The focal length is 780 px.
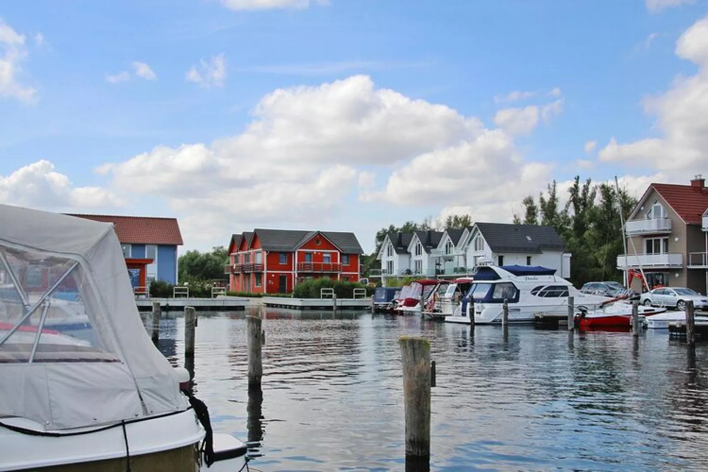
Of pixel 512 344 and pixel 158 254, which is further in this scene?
pixel 158 254

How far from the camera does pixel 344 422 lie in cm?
1388

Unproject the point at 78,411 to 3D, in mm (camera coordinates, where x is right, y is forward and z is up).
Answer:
(-2350, 6617, -1498)

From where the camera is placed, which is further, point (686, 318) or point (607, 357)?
point (686, 318)

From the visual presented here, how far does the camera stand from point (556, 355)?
25.4 m

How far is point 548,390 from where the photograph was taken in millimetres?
17578

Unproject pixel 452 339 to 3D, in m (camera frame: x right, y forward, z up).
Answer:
(4.07, 32.03, -4.28)

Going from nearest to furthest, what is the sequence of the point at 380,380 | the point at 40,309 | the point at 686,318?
the point at 40,309, the point at 380,380, the point at 686,318

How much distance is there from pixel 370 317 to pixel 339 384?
107 ft

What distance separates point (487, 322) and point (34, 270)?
36.4m

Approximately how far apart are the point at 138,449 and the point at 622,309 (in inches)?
1424

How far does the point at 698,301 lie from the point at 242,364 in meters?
30.9

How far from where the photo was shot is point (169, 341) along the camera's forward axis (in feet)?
102

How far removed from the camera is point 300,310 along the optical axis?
205 feet

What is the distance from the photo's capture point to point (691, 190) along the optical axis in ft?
219

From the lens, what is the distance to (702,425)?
1354 cm

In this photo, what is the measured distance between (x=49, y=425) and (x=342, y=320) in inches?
1640

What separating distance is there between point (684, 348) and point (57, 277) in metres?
25.8

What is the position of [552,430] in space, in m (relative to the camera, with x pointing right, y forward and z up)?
(3.39, 13.24, -3.32)

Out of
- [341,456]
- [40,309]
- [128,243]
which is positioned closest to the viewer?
[40,309]

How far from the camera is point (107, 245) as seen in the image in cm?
738

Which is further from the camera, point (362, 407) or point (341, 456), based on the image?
point (362, 407)

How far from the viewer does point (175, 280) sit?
251 feet
